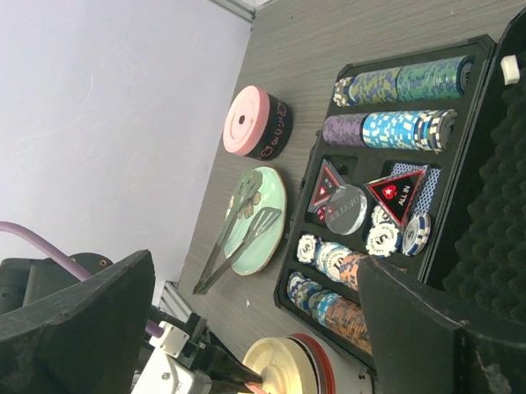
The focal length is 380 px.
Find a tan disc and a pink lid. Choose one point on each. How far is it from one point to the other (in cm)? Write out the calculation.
Tan disc: at (276, 358), depth ≈ 41.2 cm
Pink lid: at (247, 116), depth ≈ 66.3 cm
Gap in the image plane ≈ 33.0 cm
Depth gap = 66.3 - 41.2 = 25.1 cm
Straight-line distance = sqrt(gap in the image plane^2 + depth gap^2) = sqrt(33.0^2 + 25.1^2) = 41.5 cm
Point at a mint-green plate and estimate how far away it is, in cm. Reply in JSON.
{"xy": [255, 257], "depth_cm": 64.2}
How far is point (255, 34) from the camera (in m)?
0.886
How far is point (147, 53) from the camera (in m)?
0.876
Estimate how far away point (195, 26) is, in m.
0.915
